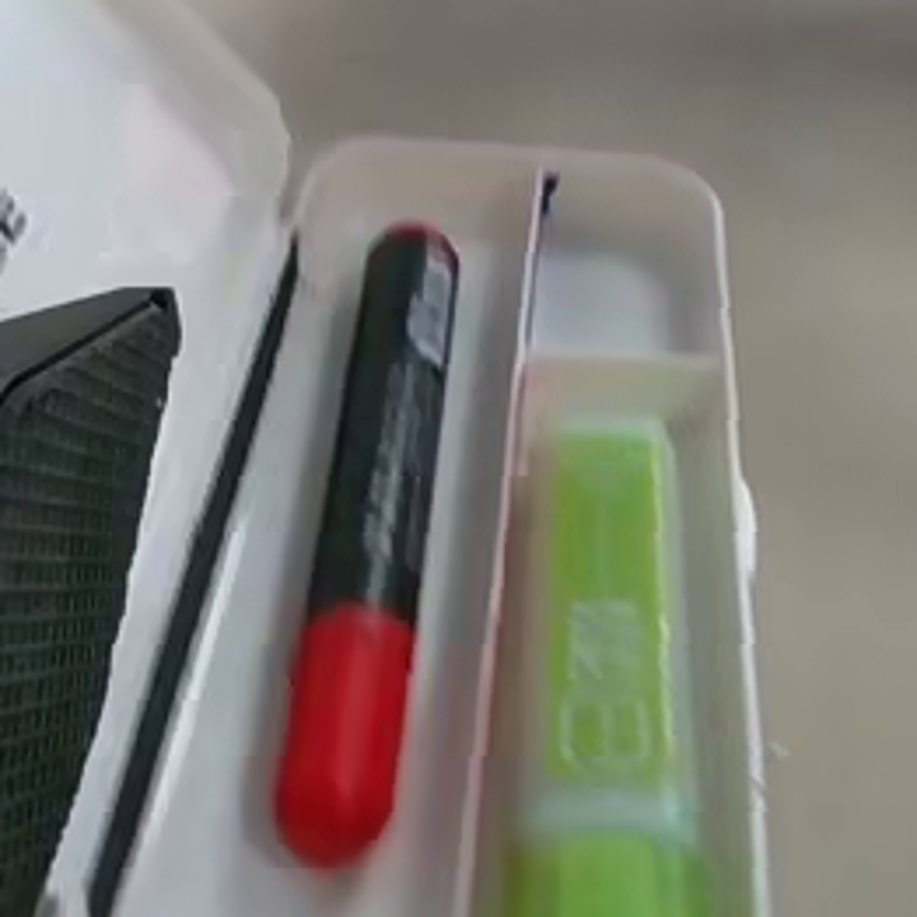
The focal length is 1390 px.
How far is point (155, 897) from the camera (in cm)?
17.4
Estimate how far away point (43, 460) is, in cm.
7.8
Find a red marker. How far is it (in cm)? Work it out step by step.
Pixel: (369, 540)
Edge pixels: (316, 539), (423, 554)
Apparent span = sqrt((423 - 316)^2 + (554 - 539)^2) = 108 px
Actual span ≈ 1.7 cm
Depth = focal length * actual span / apparent span = 1390 * 1.7 / 108 = 21.9 cm
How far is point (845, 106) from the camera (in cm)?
34.4
